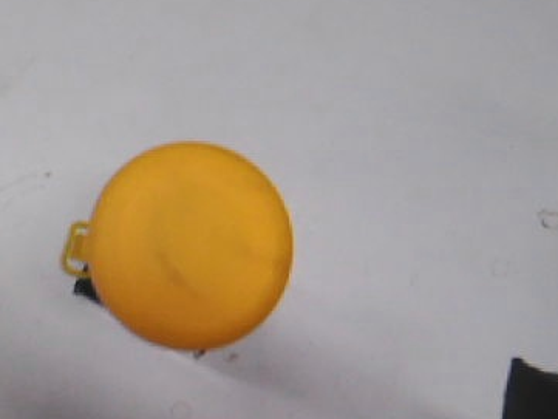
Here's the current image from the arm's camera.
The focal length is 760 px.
the yellow mushroom-head push button camera range: 14 cm
width across the yellow mushroom-head push button: 4 cm
